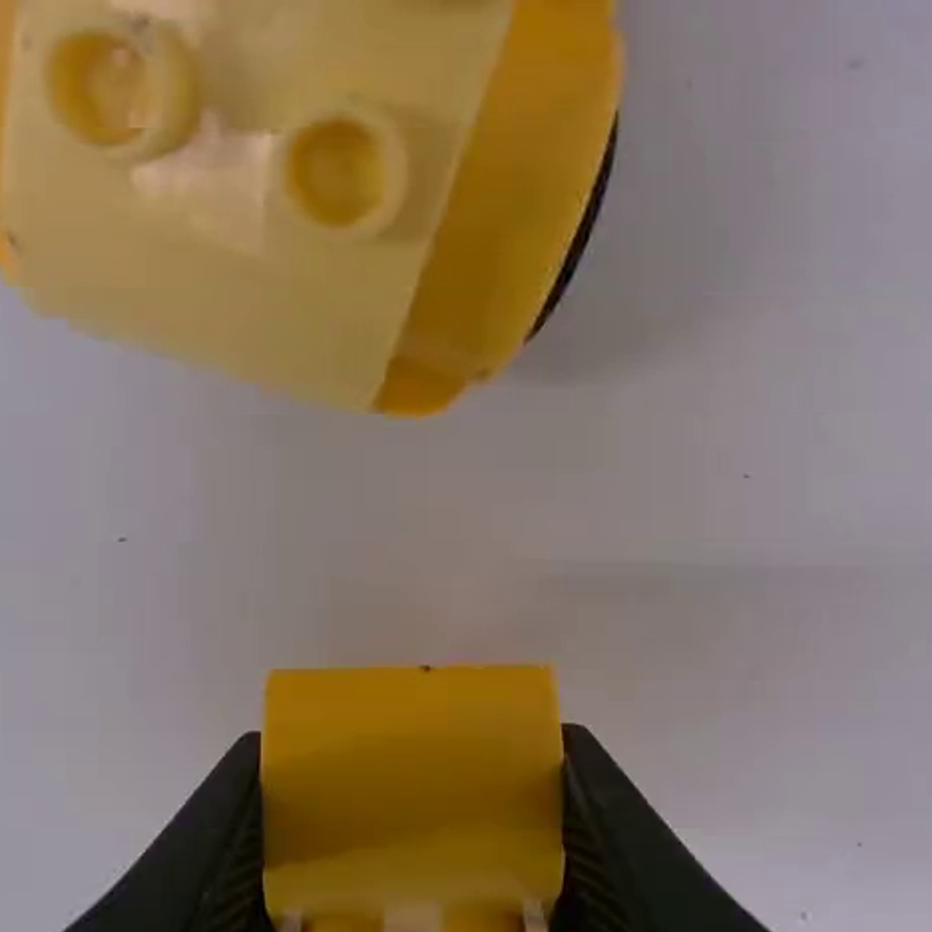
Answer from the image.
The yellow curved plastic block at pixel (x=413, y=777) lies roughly 15 millimeters from the fingertips.
